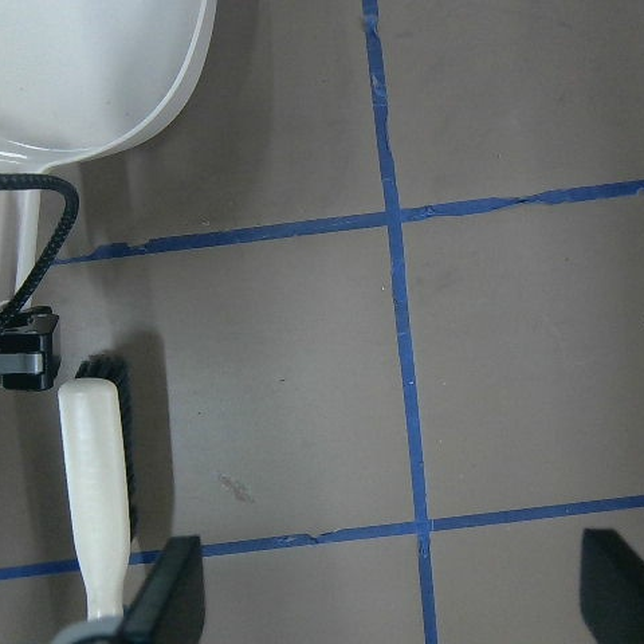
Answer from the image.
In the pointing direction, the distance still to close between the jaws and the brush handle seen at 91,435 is 25 centimetres.
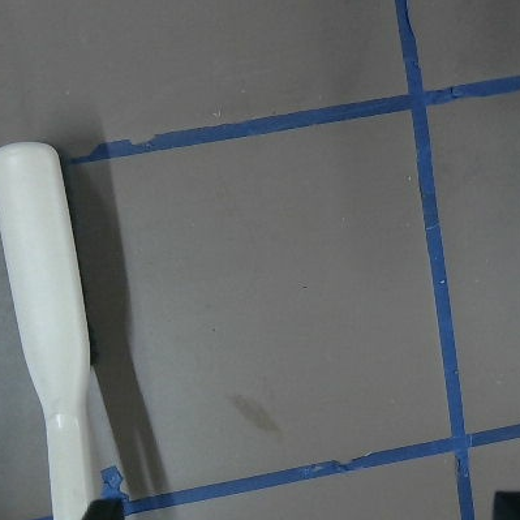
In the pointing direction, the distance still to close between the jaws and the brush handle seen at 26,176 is 19 centimetres.
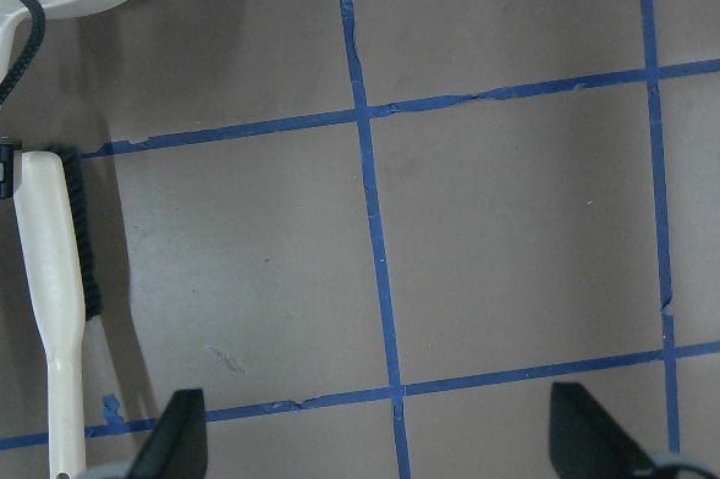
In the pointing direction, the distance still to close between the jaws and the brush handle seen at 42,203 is 26 centimetres.
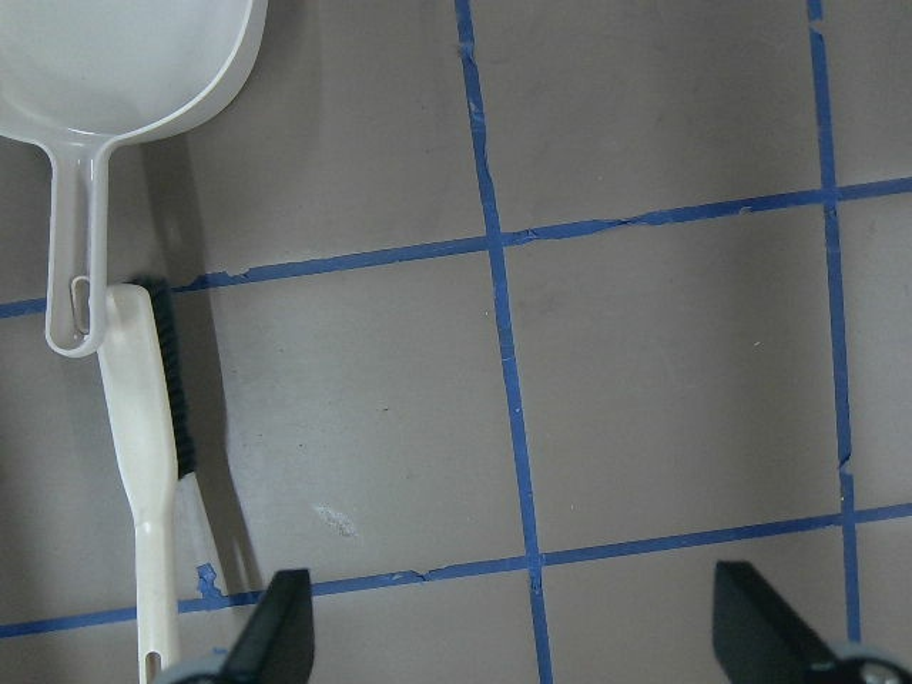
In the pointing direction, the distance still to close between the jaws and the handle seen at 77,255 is 25 centimetres.
